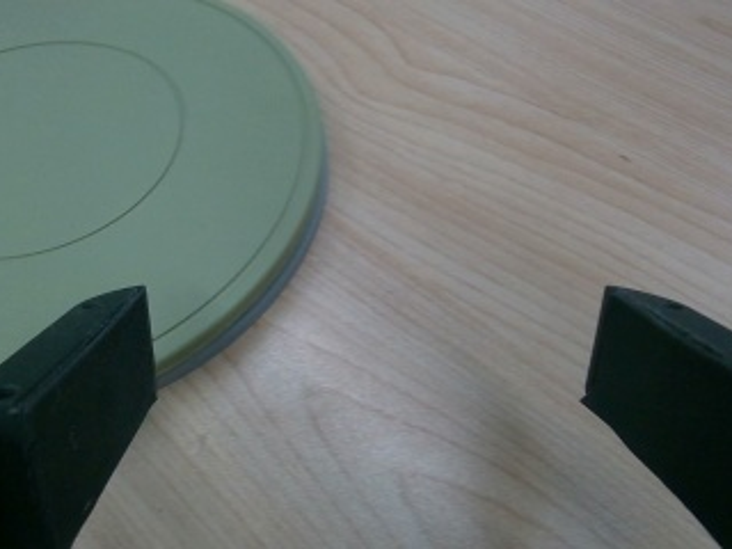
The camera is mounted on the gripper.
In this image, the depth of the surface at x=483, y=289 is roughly 13.9 cm.
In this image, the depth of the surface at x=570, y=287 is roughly 14.2 cm.
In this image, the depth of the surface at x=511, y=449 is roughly 11.8 cm.
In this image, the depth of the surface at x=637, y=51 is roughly 20.0 cm.
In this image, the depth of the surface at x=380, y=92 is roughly 17.6 cm.
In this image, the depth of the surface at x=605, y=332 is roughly 9.0 cm.
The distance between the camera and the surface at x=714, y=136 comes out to 17.9 cm.
